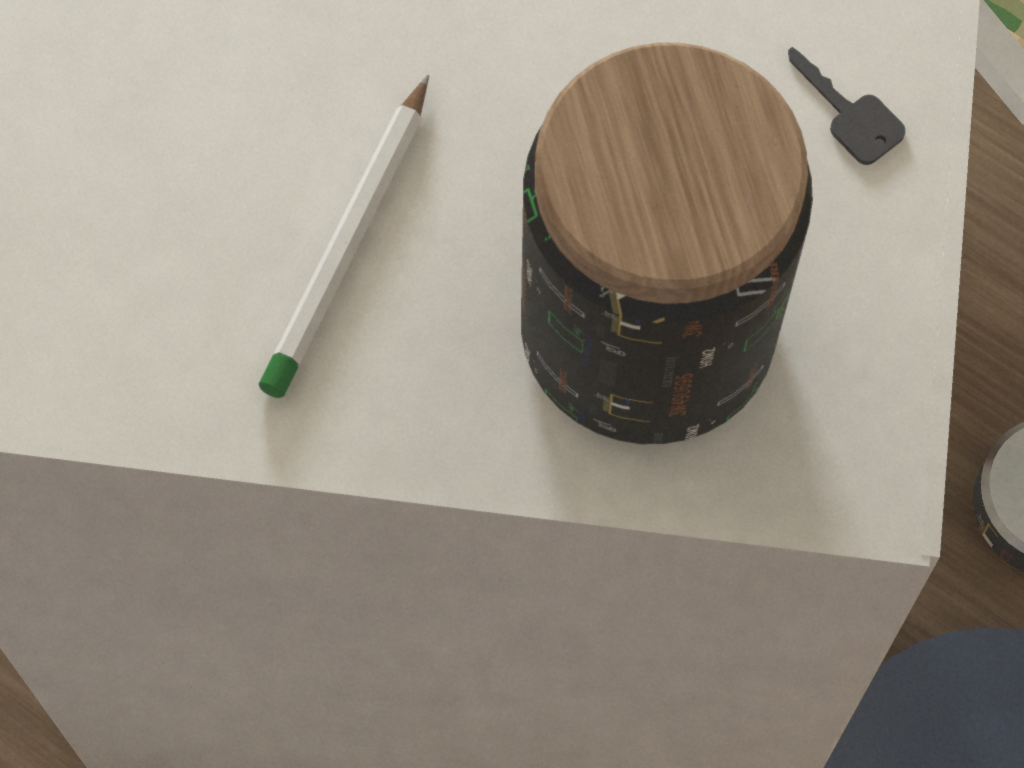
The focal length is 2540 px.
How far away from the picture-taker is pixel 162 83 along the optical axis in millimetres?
909

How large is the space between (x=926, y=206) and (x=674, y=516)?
146mm

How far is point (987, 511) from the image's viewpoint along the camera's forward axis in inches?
54.55

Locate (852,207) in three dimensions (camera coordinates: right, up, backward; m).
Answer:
(0.120, 0.062, -0.892)

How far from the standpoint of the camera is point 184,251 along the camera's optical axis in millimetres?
885

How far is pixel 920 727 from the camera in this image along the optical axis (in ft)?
4.49

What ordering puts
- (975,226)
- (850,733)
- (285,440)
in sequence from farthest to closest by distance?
(975,226) → (850,733) → (285,440)

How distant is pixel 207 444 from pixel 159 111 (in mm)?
128

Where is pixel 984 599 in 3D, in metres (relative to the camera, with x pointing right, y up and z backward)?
(0.261, -0.119, -1.401)

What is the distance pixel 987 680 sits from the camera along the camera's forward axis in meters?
1.37

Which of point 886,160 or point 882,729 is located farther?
point 882,729

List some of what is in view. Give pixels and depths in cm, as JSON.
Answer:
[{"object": "pencil", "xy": [343, 245], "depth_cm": 87.6}, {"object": "jar", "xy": [661, 240], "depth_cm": 74.1}]

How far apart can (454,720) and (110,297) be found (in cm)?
34.1

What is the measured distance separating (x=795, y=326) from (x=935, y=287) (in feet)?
0.17

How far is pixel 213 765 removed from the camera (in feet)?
4.30

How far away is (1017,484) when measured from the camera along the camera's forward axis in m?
1.39

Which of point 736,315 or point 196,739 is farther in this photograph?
point 196,739

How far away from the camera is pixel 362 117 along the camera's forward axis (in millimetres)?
904
